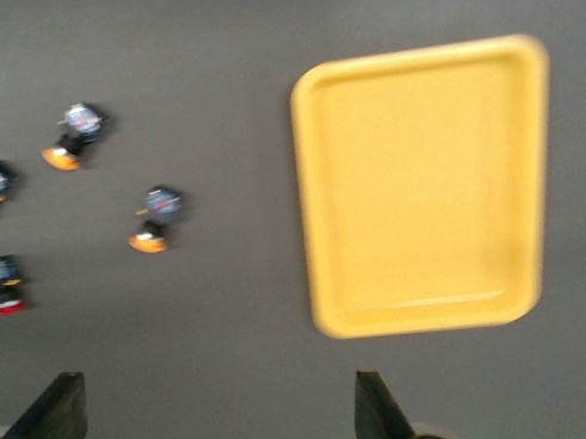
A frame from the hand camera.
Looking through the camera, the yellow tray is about 54.2 centimeters away.
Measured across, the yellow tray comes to 27.6 centimeters.
